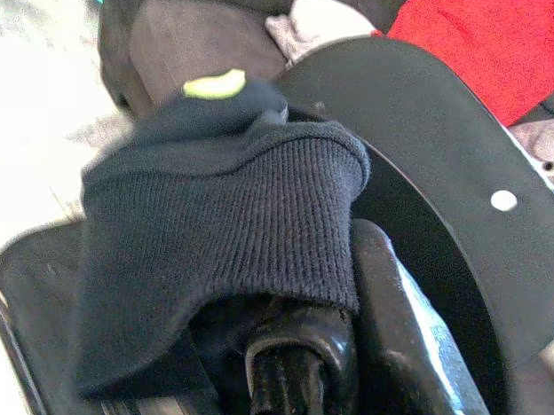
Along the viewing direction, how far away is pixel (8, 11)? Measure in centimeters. About 103 centimetres
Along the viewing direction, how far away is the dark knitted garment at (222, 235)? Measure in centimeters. About 7 centimetres
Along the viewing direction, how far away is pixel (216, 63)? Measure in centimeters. About 71 centimetres
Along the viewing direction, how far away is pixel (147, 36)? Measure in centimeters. About 75 centimetres
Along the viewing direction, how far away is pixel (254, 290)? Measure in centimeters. About 6 centimetres
